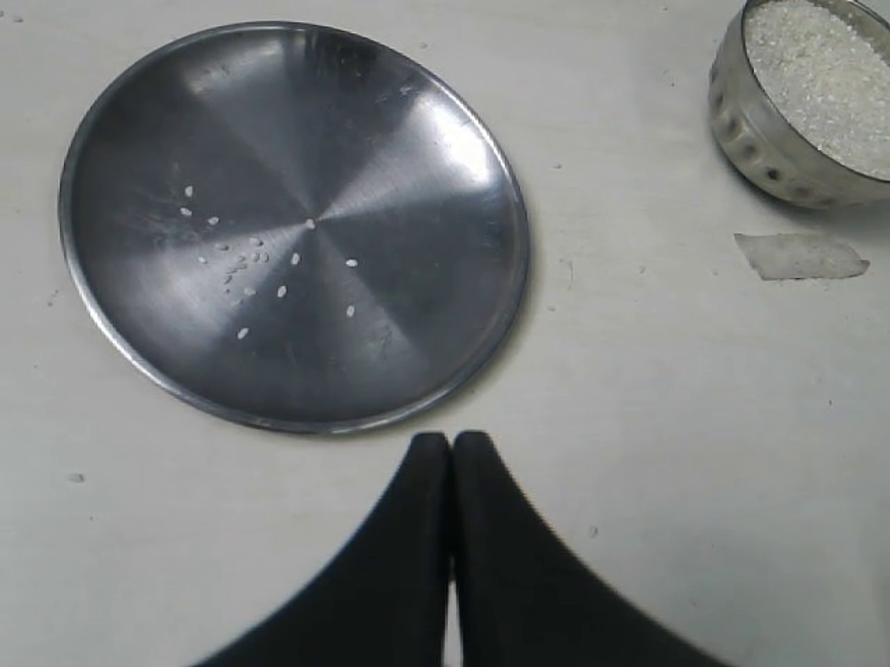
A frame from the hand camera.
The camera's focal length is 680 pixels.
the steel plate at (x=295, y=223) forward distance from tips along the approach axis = 19.9 centimetres
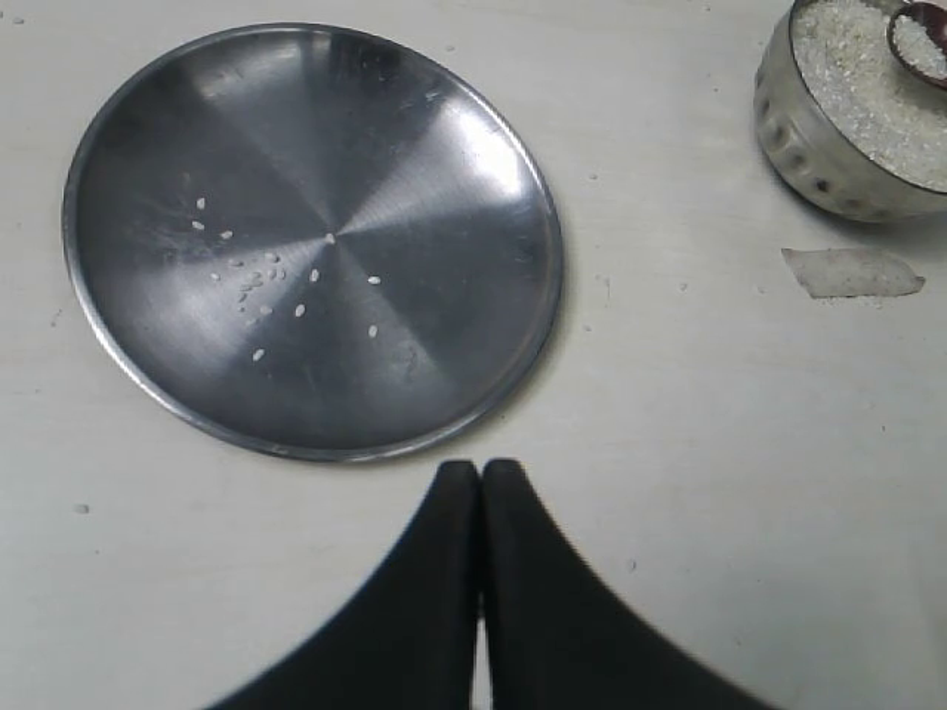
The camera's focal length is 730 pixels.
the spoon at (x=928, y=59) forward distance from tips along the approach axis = 32.5 centimetres
